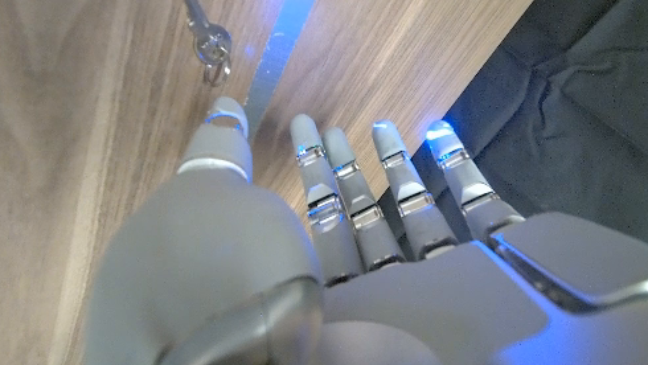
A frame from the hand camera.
The spot at pixel column 545, row 156 and the small silver key at column 205, row 29 are 36.7 centimeters apart.
Comparing the spot at pixel column 545, row 156 with the small silver key at column 205, row 29, the object at greater depth is the spot at pixel column 545, row 156.
By my estimate, the spot at pixel column 632, row 82 is 29.5 centimeters from the camera.
